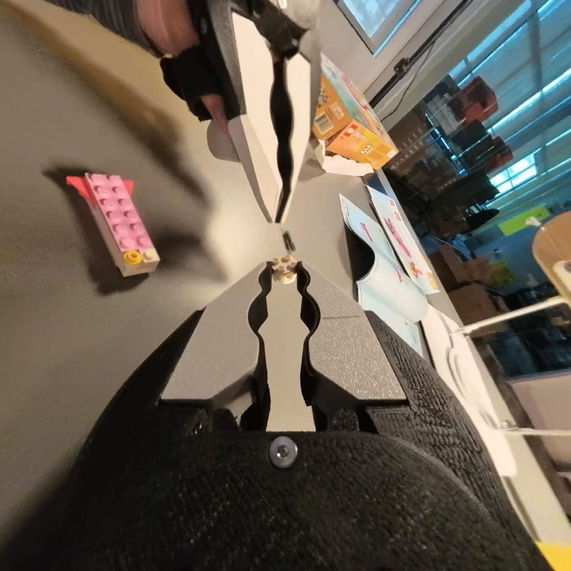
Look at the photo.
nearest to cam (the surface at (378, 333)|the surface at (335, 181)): The surface at (378, 333)
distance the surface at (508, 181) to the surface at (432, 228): 80.9 inches
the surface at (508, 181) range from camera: 178.5 inches
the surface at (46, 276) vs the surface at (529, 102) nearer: The surface at (46, 276)
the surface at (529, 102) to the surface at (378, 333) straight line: 243.4 inches
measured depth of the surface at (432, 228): 159.6 inches
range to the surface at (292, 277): 5.7 inches
